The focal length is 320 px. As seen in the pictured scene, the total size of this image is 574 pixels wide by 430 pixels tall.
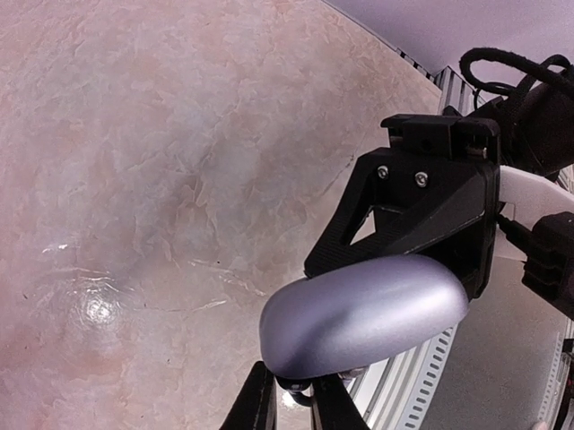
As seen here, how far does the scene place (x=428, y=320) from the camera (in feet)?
0.24

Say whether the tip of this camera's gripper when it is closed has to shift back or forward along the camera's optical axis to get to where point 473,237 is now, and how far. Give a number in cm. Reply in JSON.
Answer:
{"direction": "forward", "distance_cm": 3.2}

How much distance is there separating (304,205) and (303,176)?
31mm

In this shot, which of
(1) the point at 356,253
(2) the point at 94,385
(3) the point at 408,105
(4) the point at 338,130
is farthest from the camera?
(3) the point at 408,105

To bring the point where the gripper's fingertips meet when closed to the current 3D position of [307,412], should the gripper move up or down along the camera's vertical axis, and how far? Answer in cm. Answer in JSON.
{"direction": "down", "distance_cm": 13.7}

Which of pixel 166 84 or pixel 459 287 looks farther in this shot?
pixel 166 84

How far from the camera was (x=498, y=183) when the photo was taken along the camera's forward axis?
0.13 m

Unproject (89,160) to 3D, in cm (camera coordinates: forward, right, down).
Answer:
(25.2, -18.5, -5.1)

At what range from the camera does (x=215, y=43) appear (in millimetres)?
334

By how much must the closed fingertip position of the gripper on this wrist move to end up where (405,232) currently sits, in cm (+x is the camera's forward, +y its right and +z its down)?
(1.2, 4.0, -4.5)

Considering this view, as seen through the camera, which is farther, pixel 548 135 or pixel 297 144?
pixel 297 144

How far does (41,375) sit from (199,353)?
149 mm

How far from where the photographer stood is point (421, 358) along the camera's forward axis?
316mm

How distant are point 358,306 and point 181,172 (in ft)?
0.81

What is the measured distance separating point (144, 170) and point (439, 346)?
37.6cm

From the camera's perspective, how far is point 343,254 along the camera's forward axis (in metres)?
0.11

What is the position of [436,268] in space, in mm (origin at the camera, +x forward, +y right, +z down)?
(80, 41, 14)

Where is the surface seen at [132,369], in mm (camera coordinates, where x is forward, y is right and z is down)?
(222, -131, 129)

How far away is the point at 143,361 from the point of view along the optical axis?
228 mm

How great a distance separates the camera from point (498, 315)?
378 mm

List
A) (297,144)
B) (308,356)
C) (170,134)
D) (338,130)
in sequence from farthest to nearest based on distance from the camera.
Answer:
(338,130)
(297,144)
(170,134)
(308,356)

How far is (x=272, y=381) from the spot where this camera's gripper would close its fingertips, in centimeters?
1.3

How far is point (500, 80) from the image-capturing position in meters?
0.47

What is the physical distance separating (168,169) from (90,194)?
77mm

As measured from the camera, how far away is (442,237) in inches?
4.37

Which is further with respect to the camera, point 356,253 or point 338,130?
point 338,130

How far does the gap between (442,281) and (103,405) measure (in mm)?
275
